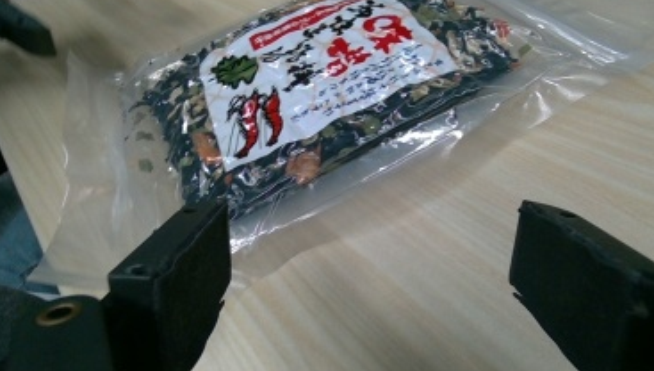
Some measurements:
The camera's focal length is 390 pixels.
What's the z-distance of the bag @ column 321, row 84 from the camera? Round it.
Maybe 19cm.

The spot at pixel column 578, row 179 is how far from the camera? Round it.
Around 15cm.

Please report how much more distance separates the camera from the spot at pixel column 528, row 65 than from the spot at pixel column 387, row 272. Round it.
Looks like 4cm.

